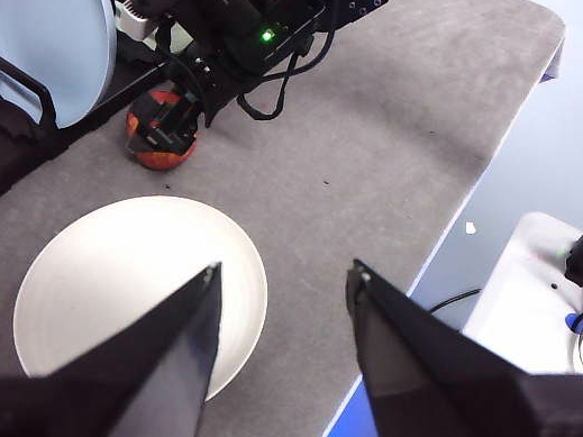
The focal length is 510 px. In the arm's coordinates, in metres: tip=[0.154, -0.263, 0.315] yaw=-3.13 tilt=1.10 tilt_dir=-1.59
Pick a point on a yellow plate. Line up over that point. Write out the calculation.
Yellow plate: pixel (130, 287)
Spot straight below the gripper: below the image
Offset right in the image ≈ -0.118 m
Offset up in the image ≈ 0.171 m
Image right, in the arm's axes = (cos(yaw), sin(yaw)) = (cos(-3.13), sin(-3.13)) = (-1.000, -0.012)
Image up, in the arm's axes = (-sin(yaw), cos(yaw)) = (0.012, -1.000)
Move = offset right × image right + offset up × image up = -0.118 × (-1.000, -0.012) + 0.171 × (0.012, -1.000) = (0.120, -0.170) m
Goal = tip + move = (0.154, -0.263) + (0.120, -0.170) = (0.274, -0.433) m
Length of the move = √(0.120² + (-0.170)²) = 0.208 m
Lined up to begin with (within 0.02 m)? 0.208 ≥ 0.02, so no
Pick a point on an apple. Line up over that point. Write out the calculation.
Apple: pixel (156, 161)
Spot straight below the gripper: below the image
Offset right in the image ≈ -0.115 m
Offset up in the image ≈ 0.301 m
Image right, in the arm's axes = (cos(yaw), sin(yaw)) = (cos(-3.13), sin(-3.13)) = (-1.000, -0.012)
Image up, in the arm's axes = (-sin(yaw), cos(yaw)) = (0.012, -1.000)
Move = offset right × image right + offset up × image up = -0.115 × (-1.000, -0.012) + 0.301 × (0.012, -1.000) = (0.119, -0.300) m
Goal = tip + move = (0.154, -0.263) + (0.119, -0.300) = (0.273, -0.563) m
Length of the move = √(0.119² + (-0.300)²) = 0.323 m
Lined up to begin with (within 0.02 m)? 0.323 ≥ 0.02, so no
